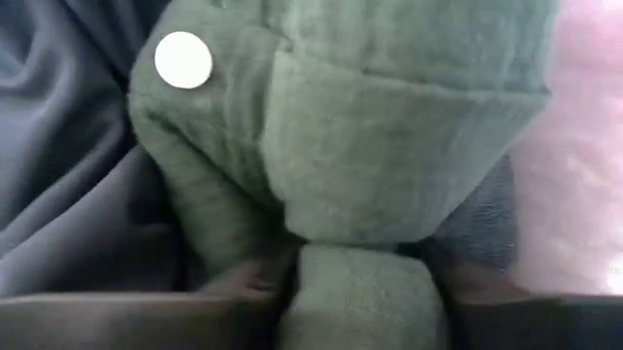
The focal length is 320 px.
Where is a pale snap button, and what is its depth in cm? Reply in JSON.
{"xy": [182, 57], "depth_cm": 9.5}
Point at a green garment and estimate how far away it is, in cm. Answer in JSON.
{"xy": [368, 98], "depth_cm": 7.4}
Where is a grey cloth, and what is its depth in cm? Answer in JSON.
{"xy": [63, 59], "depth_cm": 13.5}
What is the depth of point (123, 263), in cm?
11.0
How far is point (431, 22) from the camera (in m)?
0.068
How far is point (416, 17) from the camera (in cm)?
6.8
